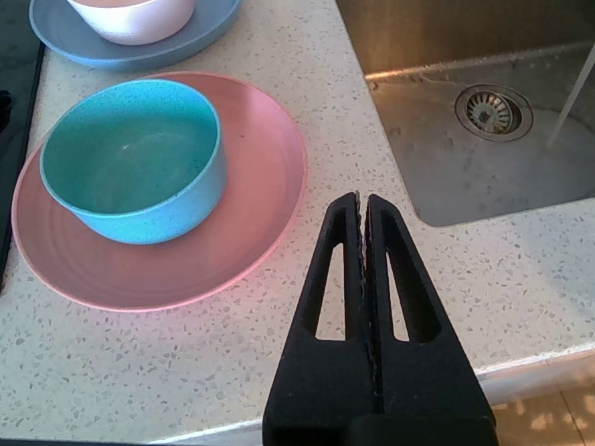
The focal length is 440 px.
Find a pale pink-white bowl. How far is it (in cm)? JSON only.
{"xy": [136, 13], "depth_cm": 36.8}
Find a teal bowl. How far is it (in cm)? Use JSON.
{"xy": [134, 168], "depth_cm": 32.6}
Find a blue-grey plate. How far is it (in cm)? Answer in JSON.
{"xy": [68, 36], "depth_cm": 39.4}
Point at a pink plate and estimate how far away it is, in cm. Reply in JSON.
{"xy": [118, 277], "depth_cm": 29.3}
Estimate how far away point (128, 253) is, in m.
0.30
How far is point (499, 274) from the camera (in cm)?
29.4
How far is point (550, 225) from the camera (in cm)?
31.2
